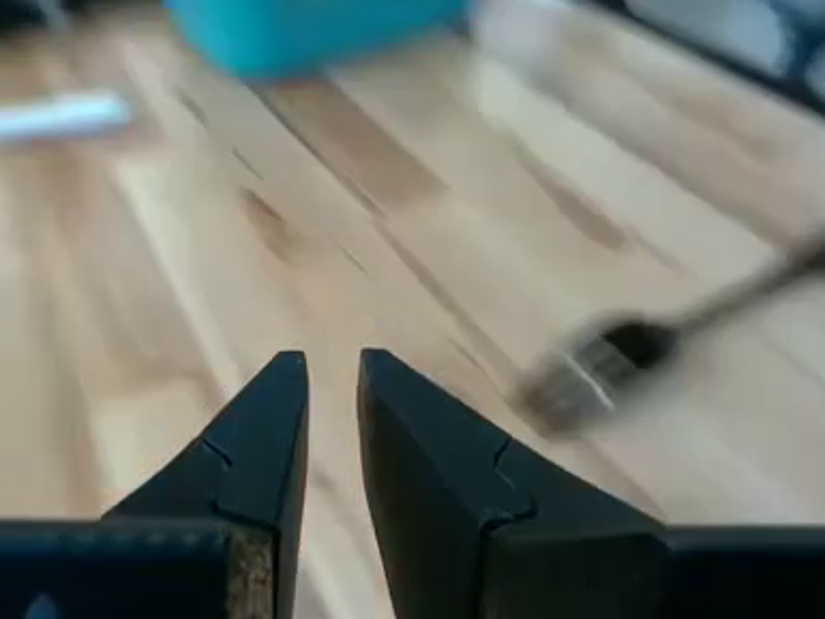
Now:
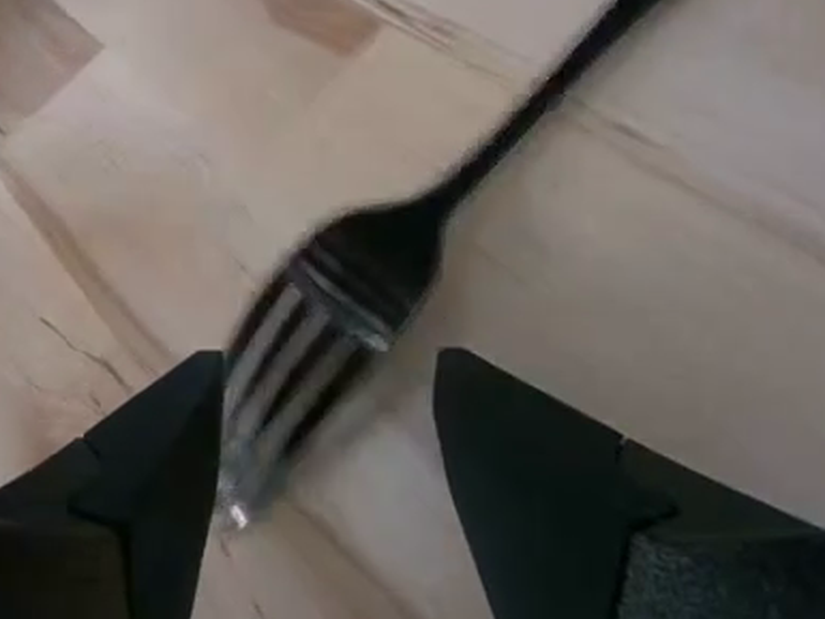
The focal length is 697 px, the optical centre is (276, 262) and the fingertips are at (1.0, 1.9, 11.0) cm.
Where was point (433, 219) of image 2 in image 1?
[675, 333]
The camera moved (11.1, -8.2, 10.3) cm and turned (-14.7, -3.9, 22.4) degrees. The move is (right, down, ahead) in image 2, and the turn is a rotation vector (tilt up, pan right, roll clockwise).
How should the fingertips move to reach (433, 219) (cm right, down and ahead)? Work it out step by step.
Match in image 1: (675, 333)
Lens distortion: small
Corrected for the turn = (675, 333) rotated by (14.7, 3.9, -22.4) degrees = (717, -25)
Disparity in x = 717 - 433 = 284 px
Pixels from centre = 717 - 276 = 441 px
Depth = (focal length * move right - pixels from centre * move ahead) / disparity = (697 * 11.1 - 441 * 10.3) / 284 = (7736.7 - 4542.3) / 284 = 3194.4 / 284 = 11.2 cm
Right of the camera = (x - centre x) * depth / focal length = (433 - 276) * 11.2 / 697 = 2.5 cm
Down from the camera = (y - centre y) * depth / focal length = (219 - 262) * 11.2 / 697 = -0.7 cm
Offset = (right, down, depth) - fingertips = (2.5, -0.7, 11.2) - (1.0, 1.9, 11.0) = (1.5, -2.6, 0.2) cm
Between the fingers? no
